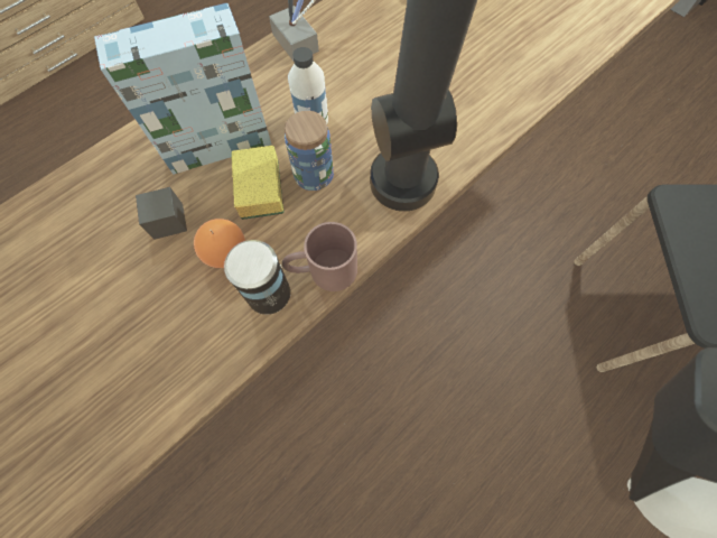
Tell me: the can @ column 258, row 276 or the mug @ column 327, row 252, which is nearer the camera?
can
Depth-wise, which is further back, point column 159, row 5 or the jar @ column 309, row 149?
point column 159, row 5
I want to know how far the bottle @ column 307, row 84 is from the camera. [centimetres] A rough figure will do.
67
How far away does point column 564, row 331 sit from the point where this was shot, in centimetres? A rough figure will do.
147
